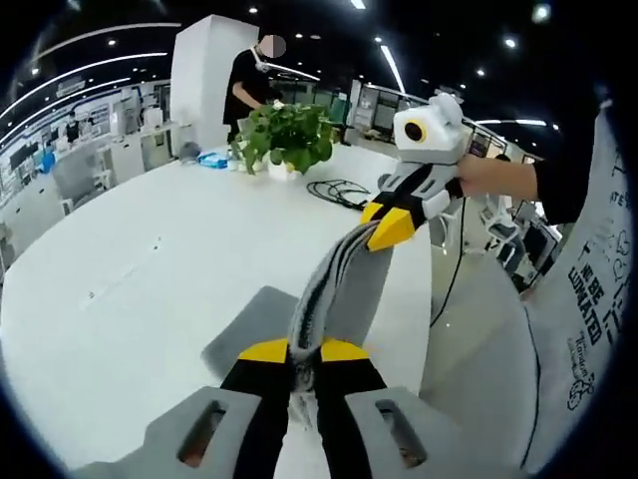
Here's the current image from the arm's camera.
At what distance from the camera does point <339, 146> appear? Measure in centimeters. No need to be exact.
153 centimeters
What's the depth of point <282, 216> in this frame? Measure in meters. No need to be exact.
0.57 meters
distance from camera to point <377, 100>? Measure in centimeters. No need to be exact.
524 centimeters
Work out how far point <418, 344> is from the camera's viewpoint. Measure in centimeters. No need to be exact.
31 centimeters
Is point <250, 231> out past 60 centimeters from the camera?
no
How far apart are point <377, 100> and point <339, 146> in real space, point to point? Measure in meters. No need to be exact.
5.50 meters
